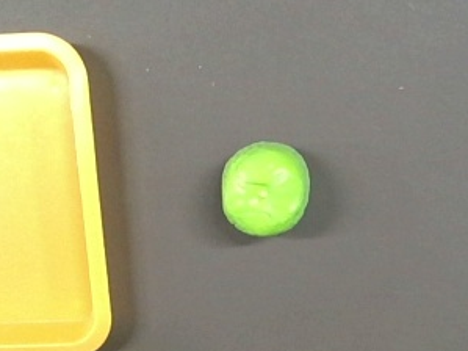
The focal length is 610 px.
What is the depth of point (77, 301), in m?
0.530
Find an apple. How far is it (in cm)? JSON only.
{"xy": [268, 191], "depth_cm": 44.6}
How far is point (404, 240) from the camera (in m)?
0.521
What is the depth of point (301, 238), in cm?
52.3
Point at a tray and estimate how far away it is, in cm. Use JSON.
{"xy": [93, 220], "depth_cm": 49.2}
